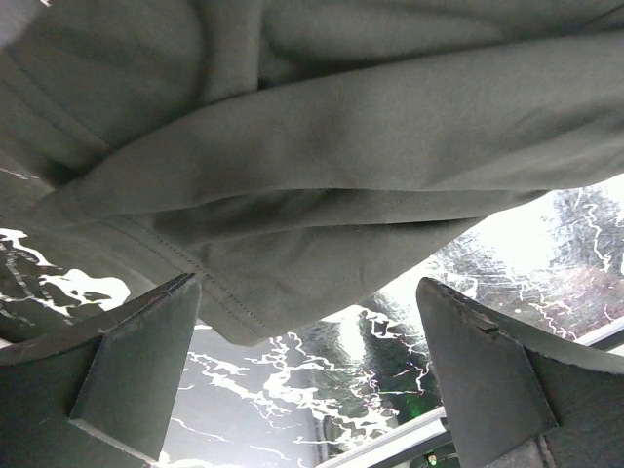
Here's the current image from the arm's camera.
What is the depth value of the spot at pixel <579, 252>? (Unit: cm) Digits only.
23.8

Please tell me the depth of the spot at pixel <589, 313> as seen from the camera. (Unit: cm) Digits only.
28.5

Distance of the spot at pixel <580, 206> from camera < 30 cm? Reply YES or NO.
YES

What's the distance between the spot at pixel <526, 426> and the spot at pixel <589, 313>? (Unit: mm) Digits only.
268

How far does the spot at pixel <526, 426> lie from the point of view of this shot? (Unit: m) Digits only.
0.076

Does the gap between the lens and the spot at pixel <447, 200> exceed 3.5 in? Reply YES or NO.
YES

